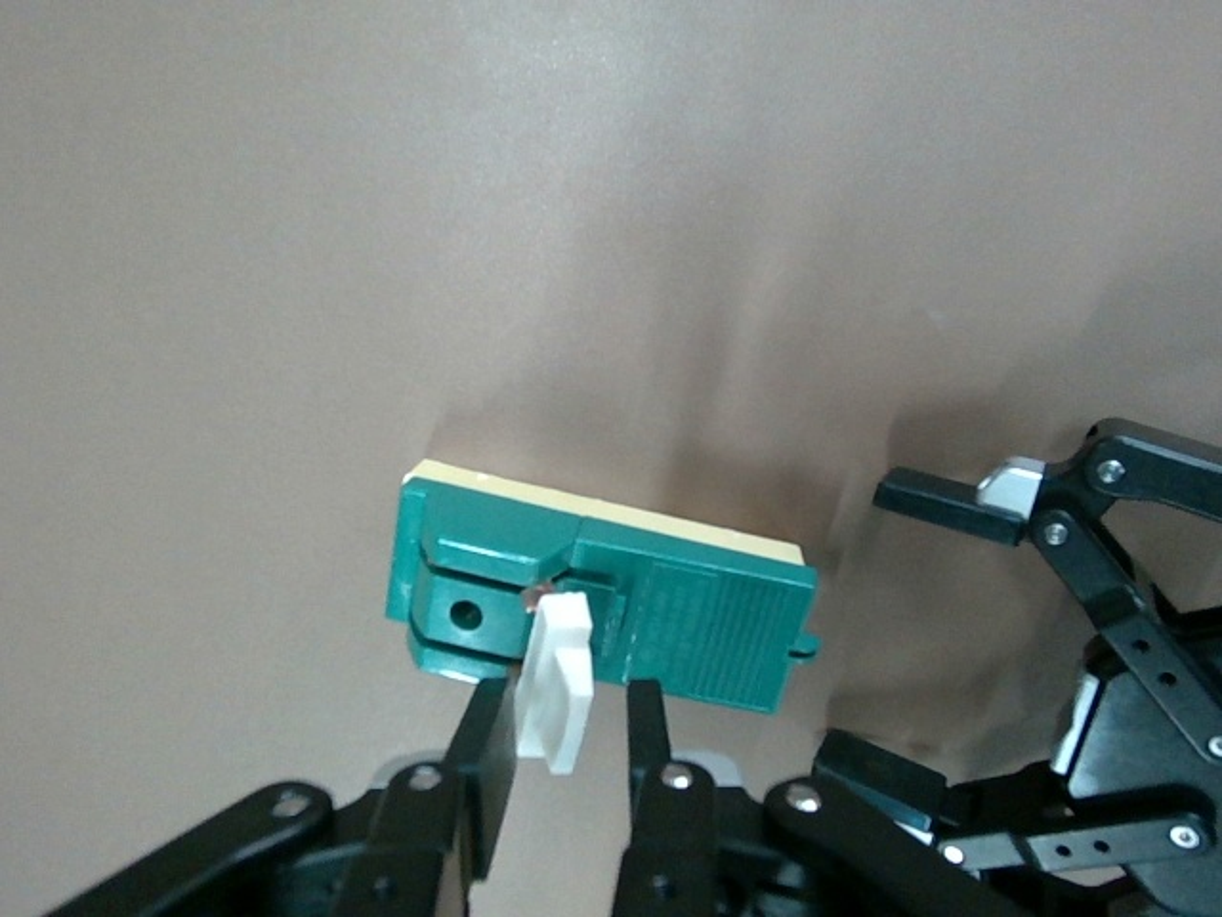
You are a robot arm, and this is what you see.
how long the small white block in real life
3.8 centimeters

